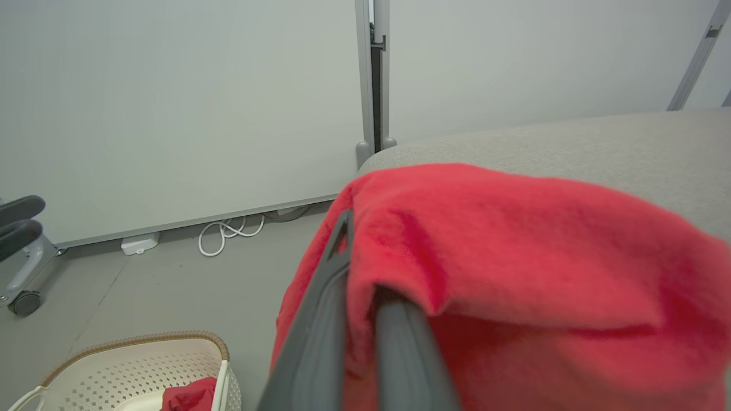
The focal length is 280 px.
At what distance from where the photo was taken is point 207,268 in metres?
0.759

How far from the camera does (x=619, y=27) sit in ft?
2.387

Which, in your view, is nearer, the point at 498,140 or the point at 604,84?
the point at 498,140

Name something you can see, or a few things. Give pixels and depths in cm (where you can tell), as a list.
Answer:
- red garment [513, 257]
- basket [143, 354]: 44.4 cm
- seat [571, 142]: 42.8 cm

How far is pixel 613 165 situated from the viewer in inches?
14.27

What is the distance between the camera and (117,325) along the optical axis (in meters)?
0.629

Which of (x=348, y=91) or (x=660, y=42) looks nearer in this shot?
(x=348, y=91)

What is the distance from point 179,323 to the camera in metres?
0.628

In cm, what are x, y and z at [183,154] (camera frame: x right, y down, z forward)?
(-45.9, -12.5, 70.3)

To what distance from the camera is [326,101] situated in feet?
2.312

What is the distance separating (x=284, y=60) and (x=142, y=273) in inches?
27.27

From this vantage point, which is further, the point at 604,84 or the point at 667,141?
the point at 604,84

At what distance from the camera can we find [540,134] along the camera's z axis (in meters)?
0.473

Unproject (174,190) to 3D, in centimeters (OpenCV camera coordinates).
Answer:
(-51.6, -3.4, 75.3)

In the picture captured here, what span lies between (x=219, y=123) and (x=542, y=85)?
2.942 ft

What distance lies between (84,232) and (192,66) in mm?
593

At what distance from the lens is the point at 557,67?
766 millimetres

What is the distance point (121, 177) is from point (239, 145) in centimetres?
31.4
